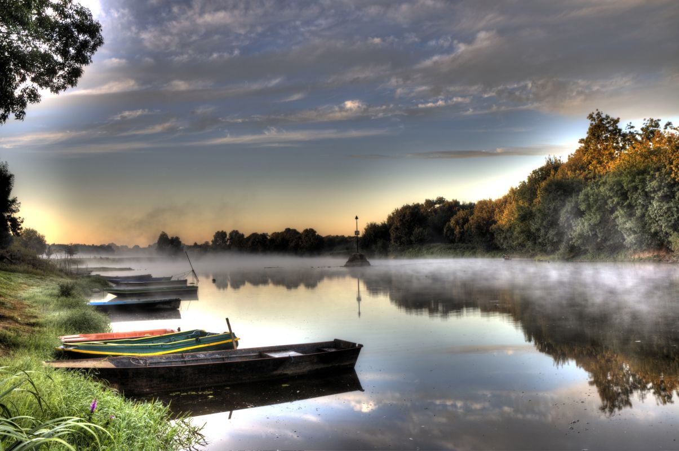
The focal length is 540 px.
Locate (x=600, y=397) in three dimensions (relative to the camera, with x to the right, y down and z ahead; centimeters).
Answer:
(521, 344, 1070)

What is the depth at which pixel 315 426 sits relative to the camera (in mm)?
9617

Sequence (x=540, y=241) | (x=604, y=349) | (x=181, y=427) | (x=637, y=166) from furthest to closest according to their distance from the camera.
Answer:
(x=540, y=241) → (x=637, y=166) → (x=604, y=349) → (x=181, y=427)

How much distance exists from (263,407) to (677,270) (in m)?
39.3

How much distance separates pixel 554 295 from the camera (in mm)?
29734

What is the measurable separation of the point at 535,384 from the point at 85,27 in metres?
19.1

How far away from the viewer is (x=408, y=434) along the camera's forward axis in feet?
30.0

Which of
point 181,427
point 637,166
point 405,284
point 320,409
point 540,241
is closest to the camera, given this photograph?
point 181,427

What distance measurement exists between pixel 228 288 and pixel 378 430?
36.0m

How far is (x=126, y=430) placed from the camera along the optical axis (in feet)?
22.1

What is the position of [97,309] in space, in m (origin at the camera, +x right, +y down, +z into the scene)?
(-11.86, 4.09, 26.19)

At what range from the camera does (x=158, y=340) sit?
46.1 ft

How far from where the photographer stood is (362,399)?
36.5 ft

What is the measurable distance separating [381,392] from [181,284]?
33.9 m

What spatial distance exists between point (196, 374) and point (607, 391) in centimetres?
863

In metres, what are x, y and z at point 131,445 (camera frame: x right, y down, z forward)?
(-2.62, 2.76, 6.72)

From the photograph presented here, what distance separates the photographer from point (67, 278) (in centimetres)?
3791

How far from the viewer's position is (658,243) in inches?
1843

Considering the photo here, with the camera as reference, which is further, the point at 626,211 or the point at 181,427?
the point at 626,211

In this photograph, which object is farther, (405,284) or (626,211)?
(626,211)

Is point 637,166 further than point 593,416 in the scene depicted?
Yes

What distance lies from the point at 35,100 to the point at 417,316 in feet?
56.2

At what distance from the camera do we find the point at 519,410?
10.2 metres
